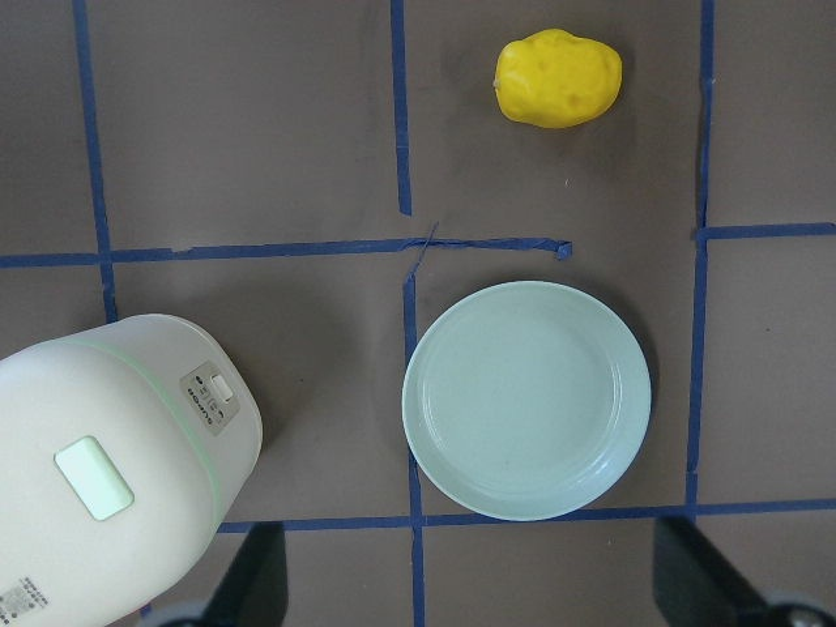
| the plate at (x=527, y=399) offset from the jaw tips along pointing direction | 13in. |
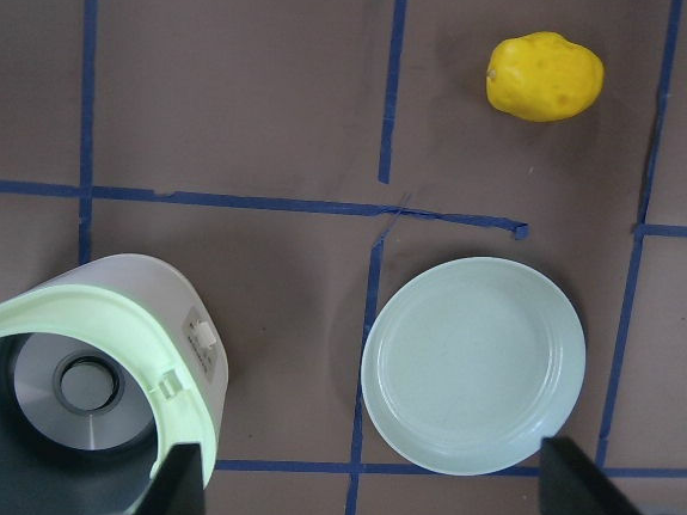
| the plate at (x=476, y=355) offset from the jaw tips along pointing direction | 13in. |
